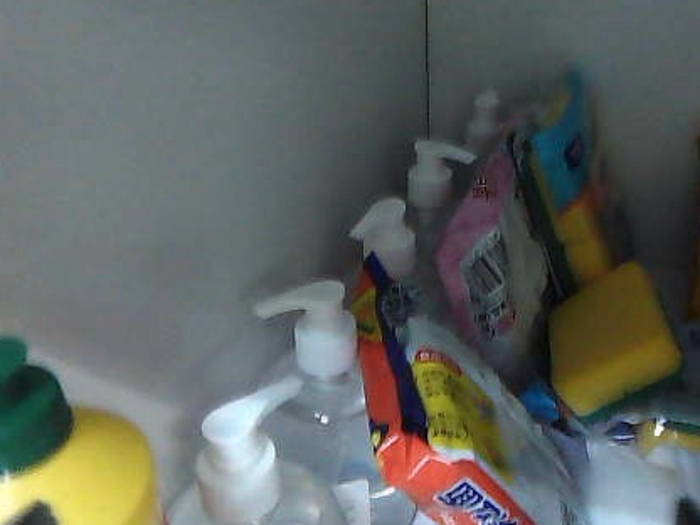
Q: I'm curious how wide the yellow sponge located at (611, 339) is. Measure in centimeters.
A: Approx. 7.0 centimeters.
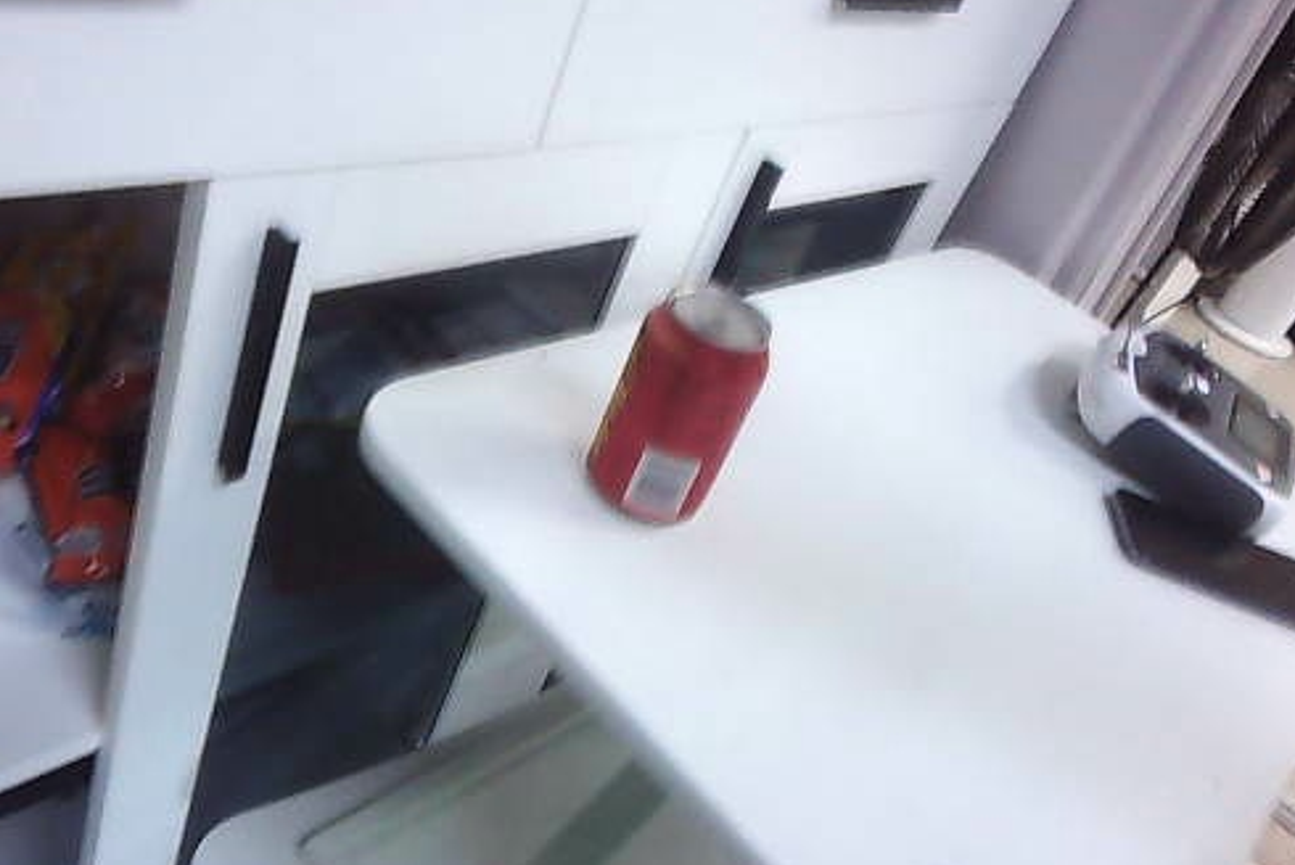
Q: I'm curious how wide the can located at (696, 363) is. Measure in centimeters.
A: Approx. 6.1 centimeters.
